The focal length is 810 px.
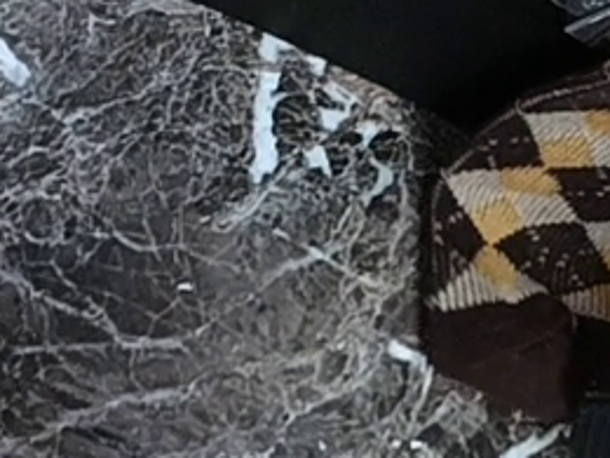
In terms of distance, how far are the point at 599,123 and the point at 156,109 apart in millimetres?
91

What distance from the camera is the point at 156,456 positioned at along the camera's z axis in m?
0.15

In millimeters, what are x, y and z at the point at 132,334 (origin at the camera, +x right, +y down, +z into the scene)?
(-34, 20, 157)

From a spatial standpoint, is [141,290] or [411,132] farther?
[411,132]

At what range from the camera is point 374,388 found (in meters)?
0.18

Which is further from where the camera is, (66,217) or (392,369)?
(392,369)

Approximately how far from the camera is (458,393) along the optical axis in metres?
0.19

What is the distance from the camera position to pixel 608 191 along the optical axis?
0.16 meters

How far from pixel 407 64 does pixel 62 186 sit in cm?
8.1

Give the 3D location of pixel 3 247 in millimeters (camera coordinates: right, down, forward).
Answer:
(-58, 2, 148)

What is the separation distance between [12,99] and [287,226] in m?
0.07

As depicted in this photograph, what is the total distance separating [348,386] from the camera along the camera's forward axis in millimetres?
178

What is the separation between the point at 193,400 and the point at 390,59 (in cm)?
8.7

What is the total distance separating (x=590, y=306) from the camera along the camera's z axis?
20.2 centimetres

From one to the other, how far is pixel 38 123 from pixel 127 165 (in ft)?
0.07

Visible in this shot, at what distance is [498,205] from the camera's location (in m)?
0.18

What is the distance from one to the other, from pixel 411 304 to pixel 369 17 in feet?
0.22

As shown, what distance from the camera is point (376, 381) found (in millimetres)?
181

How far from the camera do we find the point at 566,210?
0.574 feet

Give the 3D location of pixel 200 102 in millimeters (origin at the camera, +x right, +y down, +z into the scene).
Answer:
(-23, -27, 172)

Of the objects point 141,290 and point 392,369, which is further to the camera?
point 392,369
